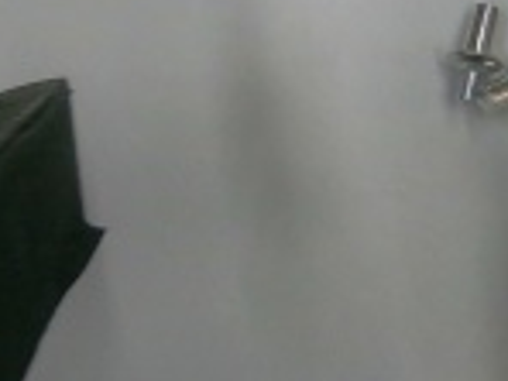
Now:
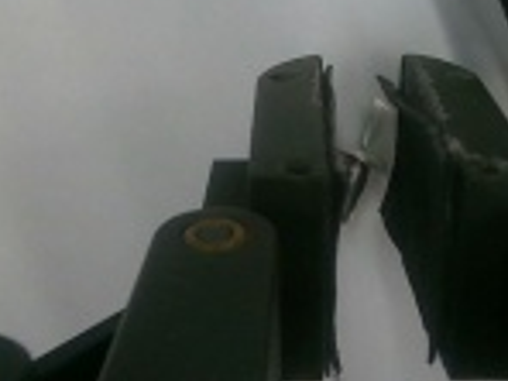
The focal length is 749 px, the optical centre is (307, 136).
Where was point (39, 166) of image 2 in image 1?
[220, 40]
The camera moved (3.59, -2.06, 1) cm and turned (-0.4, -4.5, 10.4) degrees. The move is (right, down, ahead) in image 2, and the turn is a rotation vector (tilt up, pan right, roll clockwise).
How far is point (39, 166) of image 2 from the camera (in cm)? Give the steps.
Same point in image 1: (220, 40)
Lens distortion: small
Without the rotation = (220, 40) rotated by (0.4, 4.5, -10.4) degrees = (263, 47)
Disparity in x = 263 − 39 = 224 px
Pixels from centre = 263 − 307 = -44 px
Depth = (focal length × move right − pixels from centre × move ahead) ÷ disparity = (749 × 3.59 − (-44) × 1) ÷ 224 = (2688.91 − (-44)) ÷ 224 = 2732.91 ÷ 224 = 12.2 cm
